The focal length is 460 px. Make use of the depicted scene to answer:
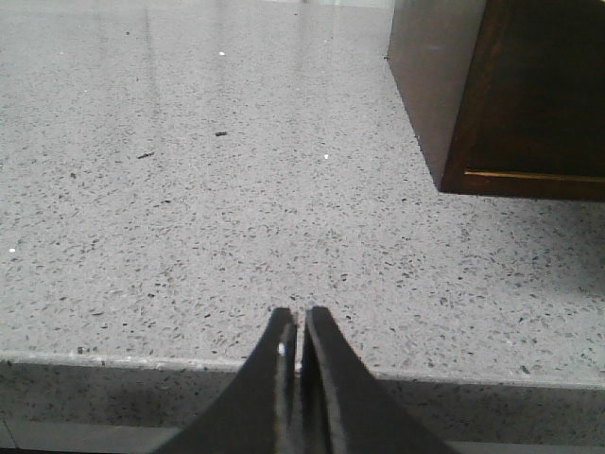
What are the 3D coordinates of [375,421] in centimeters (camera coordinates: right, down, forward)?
(1.1, 3.1, 6.8)

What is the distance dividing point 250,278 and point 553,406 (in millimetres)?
126

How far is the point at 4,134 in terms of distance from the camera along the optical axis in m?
0.305

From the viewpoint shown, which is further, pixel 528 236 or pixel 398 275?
pixel 528 236

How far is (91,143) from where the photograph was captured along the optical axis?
0.301m

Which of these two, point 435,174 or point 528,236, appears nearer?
point 528,236

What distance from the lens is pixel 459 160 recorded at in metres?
0.253

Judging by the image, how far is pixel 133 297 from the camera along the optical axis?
19.3 cm

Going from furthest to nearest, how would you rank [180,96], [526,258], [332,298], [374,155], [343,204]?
[180,96], [374,155], [343,204], [526,258], [332,298]

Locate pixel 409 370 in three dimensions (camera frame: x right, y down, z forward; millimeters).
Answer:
(39, 59, 170)

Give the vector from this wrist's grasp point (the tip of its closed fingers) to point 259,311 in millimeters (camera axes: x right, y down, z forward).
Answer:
(-17, 9, 72)

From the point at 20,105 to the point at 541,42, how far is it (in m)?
0.342

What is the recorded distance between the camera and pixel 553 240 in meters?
0.233

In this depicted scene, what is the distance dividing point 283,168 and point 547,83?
14.6 centimetres

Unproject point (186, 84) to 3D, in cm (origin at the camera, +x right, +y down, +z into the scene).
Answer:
(-9.8, -10.4, 39.5)

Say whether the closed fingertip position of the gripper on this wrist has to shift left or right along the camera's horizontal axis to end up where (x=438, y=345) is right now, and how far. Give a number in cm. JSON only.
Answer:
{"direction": "right", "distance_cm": 5.2}

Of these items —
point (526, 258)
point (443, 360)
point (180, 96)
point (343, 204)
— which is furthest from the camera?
point (180, 96)

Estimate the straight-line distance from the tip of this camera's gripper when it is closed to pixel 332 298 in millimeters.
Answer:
81

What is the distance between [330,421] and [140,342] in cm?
12.5

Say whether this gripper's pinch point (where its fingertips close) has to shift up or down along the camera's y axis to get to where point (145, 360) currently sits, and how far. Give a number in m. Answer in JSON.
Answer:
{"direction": "down", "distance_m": 0.022}

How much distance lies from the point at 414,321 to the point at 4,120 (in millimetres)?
304

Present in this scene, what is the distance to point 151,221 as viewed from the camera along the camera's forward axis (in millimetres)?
234

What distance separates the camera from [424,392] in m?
0.172

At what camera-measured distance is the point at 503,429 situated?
0.179 meters

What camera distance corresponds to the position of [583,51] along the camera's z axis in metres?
0.217

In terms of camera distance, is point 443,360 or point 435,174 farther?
point 435,174

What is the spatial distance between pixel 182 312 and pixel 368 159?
0.159 m
